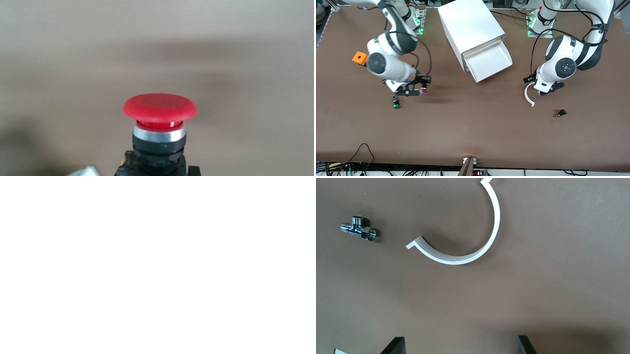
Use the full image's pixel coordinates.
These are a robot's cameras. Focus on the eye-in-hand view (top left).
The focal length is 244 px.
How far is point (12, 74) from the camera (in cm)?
40.8
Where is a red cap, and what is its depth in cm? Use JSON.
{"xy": [159, 108], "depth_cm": 12.4}
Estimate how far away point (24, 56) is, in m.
0.395
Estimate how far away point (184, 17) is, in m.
0.341
